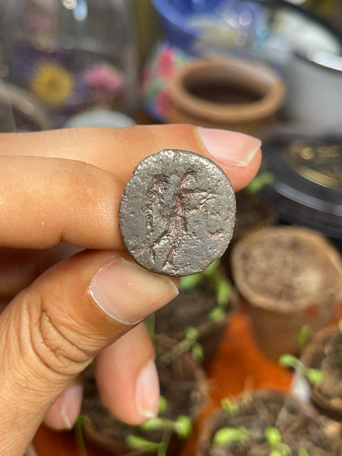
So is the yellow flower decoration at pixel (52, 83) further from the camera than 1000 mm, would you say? No.
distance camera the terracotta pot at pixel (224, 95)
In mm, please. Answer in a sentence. It's about 471 mm away.
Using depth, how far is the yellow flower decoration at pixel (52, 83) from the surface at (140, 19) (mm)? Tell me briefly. Straight line: 117 mm.
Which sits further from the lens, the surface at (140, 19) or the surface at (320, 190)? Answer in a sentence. I think the surface at (140, 19).
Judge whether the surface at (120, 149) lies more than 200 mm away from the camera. Yes.
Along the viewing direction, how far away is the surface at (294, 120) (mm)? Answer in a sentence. It's roughly 463 mm from the lens.
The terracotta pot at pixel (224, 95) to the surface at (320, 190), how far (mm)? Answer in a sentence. They're about 105 mm apart.
